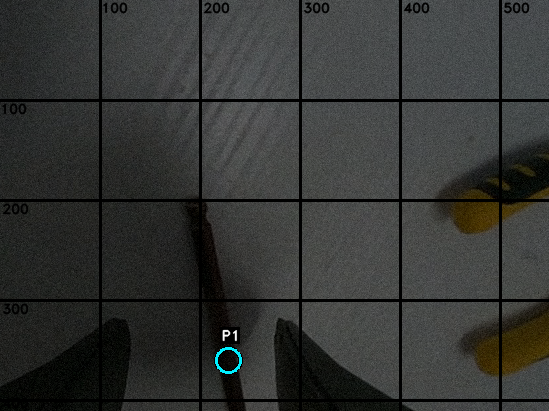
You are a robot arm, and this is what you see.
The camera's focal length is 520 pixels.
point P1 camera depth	16 cm
